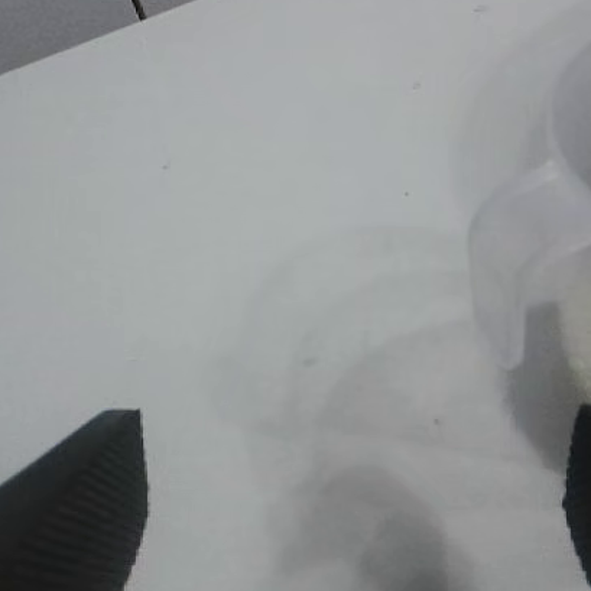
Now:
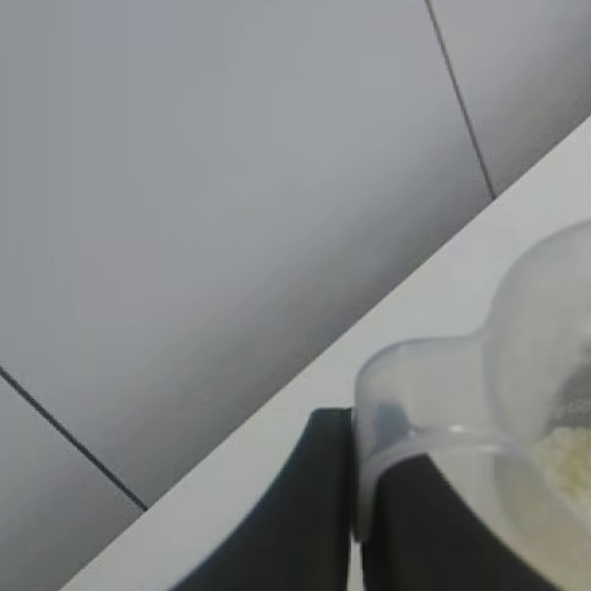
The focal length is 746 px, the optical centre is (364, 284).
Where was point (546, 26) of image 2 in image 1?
out of view
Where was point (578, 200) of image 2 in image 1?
out of view
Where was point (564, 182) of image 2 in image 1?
out of view
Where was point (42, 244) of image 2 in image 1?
out of view
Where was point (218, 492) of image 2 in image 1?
[267, 10]
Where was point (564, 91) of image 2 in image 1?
out of view
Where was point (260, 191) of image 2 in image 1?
out of view
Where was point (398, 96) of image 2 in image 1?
out of view
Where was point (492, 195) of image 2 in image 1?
out of view
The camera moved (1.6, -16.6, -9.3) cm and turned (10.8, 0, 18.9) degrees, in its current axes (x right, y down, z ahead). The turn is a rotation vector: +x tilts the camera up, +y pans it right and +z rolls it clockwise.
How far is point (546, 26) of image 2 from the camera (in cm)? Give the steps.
Same point in image 1: out of view, so can't triangulate
Estimated depth ≈ 63.1 cm
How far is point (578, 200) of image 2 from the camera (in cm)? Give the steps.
Same point in image 1: out of view, so can't triangulate
Estimated depth ≈ 51.8 cm
